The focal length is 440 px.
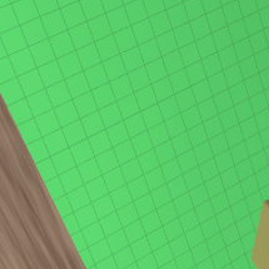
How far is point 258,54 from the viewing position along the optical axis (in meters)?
0.300

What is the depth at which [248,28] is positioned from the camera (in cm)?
29.3

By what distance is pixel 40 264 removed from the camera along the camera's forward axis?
246mm

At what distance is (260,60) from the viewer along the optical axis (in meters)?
0.301
